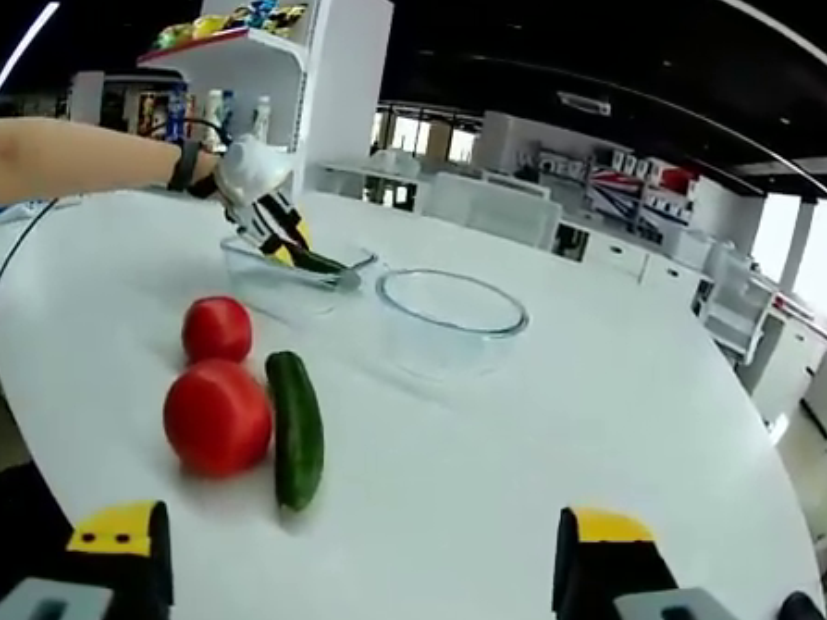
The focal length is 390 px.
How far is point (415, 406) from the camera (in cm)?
34.1
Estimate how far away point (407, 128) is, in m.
6.477
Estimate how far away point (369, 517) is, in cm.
22.8
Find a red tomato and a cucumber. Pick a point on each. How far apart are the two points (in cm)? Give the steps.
Red tomato: pixel (217, 413), depth ~ 22.0 cm
Cucumber: pixel (298, 450), depth ~ 23.9 cm
Offset in the image plane ~ 5.4 cm
Depth offset = 23.9 - 22.0 = 1.9 cm
Straight-line distance = sqrt(offset in the image plane**2 + depth offset**2) = sqrt(5.4**2 + 1.9**2) = 5.7 cm
